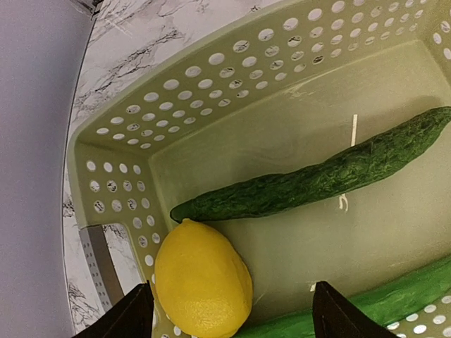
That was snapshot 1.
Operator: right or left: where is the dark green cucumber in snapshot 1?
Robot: right
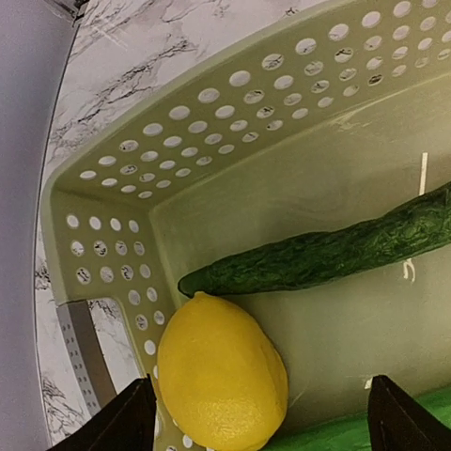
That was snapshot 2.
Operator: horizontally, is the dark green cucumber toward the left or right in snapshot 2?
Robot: right
